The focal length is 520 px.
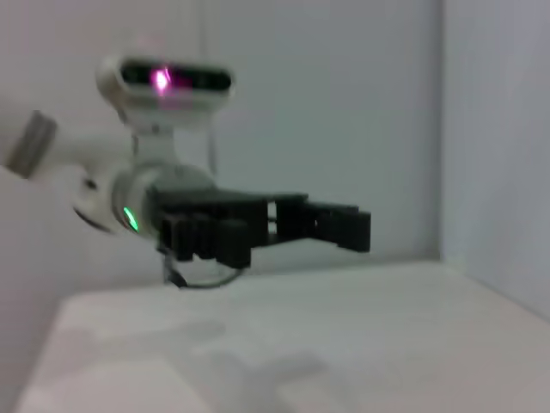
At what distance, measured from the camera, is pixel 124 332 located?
0.624 metres

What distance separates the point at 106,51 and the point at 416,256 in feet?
1.864

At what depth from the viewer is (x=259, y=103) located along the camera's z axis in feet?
2.480

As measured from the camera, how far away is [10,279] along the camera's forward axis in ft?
2.426

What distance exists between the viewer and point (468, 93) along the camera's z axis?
2.461ft

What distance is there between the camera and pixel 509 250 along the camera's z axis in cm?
69.9

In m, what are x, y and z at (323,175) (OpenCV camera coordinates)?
(0.066, -0.051, 0.803)

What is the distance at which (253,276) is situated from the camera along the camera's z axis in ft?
2.585

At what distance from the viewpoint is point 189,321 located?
653mm

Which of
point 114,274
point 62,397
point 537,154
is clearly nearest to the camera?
point 62,397

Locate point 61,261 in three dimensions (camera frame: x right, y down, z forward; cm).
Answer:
(-31.2, 7.7, 74.7)

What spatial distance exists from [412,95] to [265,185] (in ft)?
0.875

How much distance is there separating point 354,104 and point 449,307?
32.5 cm

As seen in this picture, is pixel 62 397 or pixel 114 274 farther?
pixel 114 274

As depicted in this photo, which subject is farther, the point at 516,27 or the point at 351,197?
the point at 351,197

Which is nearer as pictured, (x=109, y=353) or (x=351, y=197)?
(x=109, y=353)

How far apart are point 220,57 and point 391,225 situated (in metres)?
0.377

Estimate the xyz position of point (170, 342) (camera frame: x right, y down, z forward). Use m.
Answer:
(-0.126, 0.154, 0.599)

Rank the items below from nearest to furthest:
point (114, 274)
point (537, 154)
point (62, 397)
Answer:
point (62, 397) < point (537, 154) < point (114, 274)

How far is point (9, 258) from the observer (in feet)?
2.401

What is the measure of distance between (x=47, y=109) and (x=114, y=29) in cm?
13.8

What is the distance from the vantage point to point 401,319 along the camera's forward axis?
0.641 meters

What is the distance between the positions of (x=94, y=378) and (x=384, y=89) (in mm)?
560
